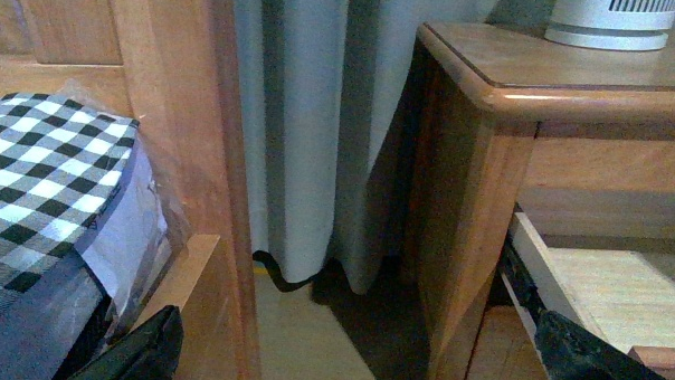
Euclidean distance to the nightstand at column 462, row 248 from fingertips = 372 mm.
end effector lateral offset to the drawer at column 602, row 292 = 236 mm to the right.
the drawer at column 602, row 292 offset from the jaw tips along pointing direction = 224 mm.
side offset from the jaws to the checked cloth at column 27, row 181 = 152 mm to the left.
